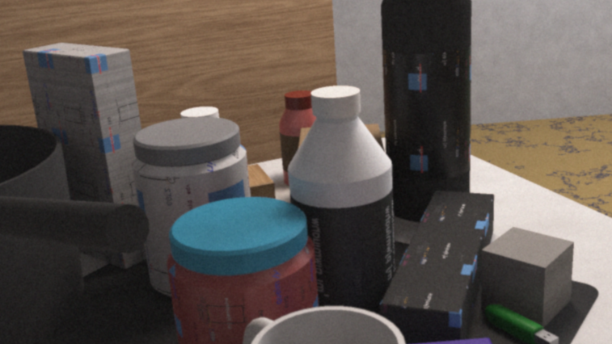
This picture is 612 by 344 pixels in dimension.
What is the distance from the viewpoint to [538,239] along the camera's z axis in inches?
18.76

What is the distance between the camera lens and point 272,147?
109.4cm

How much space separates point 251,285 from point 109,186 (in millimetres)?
216

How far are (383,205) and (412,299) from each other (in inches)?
2.38

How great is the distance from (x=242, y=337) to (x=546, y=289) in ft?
0.646

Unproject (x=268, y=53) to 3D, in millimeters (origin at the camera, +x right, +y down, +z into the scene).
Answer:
(-55, -175, 1047)

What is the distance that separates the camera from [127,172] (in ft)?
1.842

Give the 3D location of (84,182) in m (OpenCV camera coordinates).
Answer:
(-0.178, 0.009, 0.574)

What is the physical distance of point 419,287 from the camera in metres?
0.447

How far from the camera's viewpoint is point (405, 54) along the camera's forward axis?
578 millimetres

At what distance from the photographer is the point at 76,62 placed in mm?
529

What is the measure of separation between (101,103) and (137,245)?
24.2cm

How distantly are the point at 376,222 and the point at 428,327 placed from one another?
70mm

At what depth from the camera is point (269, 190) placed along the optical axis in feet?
2.225

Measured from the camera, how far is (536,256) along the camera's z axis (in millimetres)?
454

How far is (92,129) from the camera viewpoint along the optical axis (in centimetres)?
54.3

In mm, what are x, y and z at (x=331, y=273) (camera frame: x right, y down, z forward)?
(16, 63, 442)

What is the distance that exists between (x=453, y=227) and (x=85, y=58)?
29.8 cm
